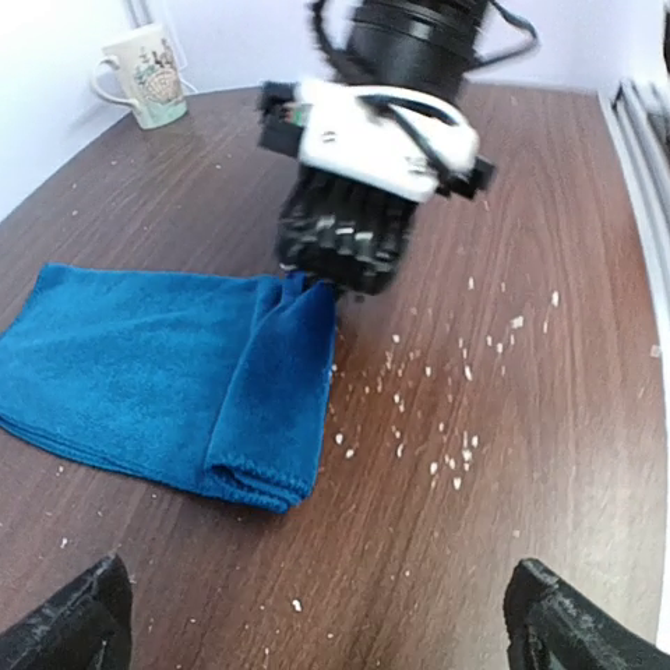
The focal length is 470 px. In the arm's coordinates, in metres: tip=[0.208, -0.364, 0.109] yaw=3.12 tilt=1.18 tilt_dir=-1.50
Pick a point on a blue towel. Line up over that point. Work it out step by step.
Blue towel: at (184, 383)
Going straight down, the gripper lands at: (371, 641)
Offset right in the image ≈ -0.095 m
Offset up in the image ≈ 0.135 m
Image right, in the arm's axes = (cos(yaw), sin(yaw)) = (cos(3.12), sin(3.12)) = (-1.000, 0.022)
Image up, in the arm's axes = (-sin(yaw), cos(yaw)) = (-0.022, -1.000)
Move = offset right × image right + offset up × image up = -0.095 × (-1.000, 0.022) + 0.135 × (-0.022, -1.000) = (0.092, -0.137) m
Target = tip + move = (0.208, -0.364) + (0.092, -0.137) = (0.300, -0.501) m
Length of the move = √(0.092² + (-0.137)²) = 0.165 m
Lined up to begin with (within 0.02 m)? 0.165 ≥ 0.02, so no
